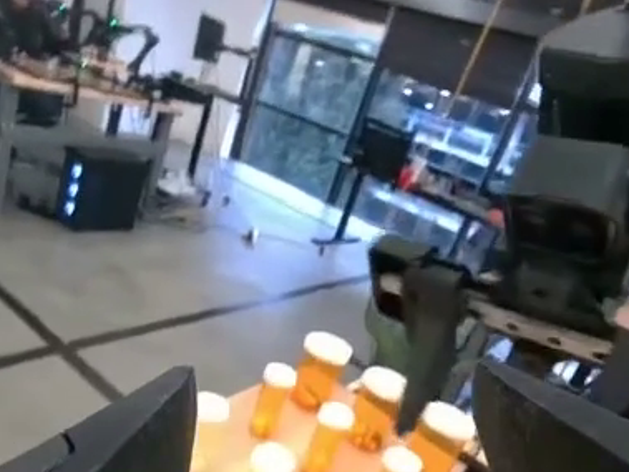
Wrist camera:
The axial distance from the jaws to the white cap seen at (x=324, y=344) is 0.37 metres.
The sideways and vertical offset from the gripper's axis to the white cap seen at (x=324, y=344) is 0.03 metres right and 0.16 metres down.
